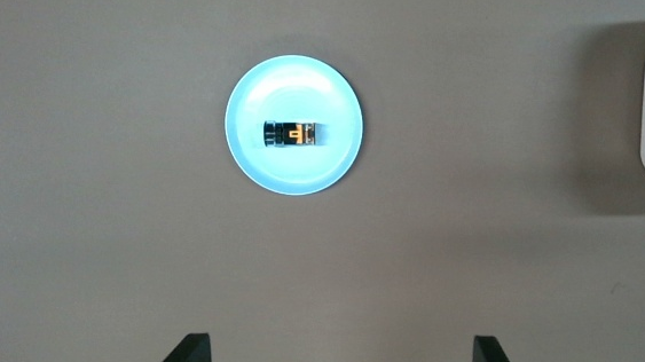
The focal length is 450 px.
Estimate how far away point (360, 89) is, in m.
0.598
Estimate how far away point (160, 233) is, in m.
0.643
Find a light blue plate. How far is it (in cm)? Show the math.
Position in the image: (286, 89)
Endpoints: (293, 55), (293, 194)
Size in the image = 194 - 55 = 139 px
Real size ≈ 18.4 cm
Distance = focal length · real size / size in the image = 450 · 18.4 / 139 = 59.6 cm
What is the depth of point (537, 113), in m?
0.596
